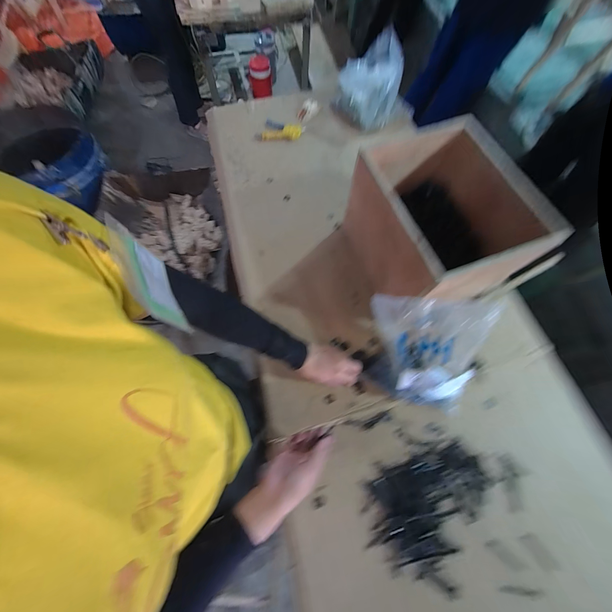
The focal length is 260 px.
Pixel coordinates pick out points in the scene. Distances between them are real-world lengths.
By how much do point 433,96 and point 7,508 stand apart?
6.179 feet

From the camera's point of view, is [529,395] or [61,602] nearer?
[61,602]

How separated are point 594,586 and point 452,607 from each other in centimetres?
25.0

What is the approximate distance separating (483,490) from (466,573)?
5.65 inches

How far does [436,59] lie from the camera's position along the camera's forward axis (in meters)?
1.28

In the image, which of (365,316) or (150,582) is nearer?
(150,582)

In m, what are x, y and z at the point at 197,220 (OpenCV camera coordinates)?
(-0.659, -0.516, 1.582)

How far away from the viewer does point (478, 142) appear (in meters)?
0.54

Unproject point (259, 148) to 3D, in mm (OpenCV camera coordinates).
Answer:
(-150, -511, 845)

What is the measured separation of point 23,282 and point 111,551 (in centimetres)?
17.3

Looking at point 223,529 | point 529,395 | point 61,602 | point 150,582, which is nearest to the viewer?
point 61,602

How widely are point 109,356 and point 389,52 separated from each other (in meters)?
1.11

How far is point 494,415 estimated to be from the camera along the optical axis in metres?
0.58

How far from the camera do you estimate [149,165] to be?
1527mm

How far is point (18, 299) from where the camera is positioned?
0.486 ft

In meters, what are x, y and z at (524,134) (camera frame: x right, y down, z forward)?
(0.916, -0.721, 1.096)

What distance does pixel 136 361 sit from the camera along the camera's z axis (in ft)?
0.67

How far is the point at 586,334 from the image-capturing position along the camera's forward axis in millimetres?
1300

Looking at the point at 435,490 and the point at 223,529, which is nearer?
the point at 223,529

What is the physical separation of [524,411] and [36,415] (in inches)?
30.98

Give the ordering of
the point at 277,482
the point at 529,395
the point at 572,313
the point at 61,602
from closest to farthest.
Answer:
the point at 61,602 → the point at 277,482 → the point at 529,395 → the point at 572,313

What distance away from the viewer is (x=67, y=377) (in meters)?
0.16

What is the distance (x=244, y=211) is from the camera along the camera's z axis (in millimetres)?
783
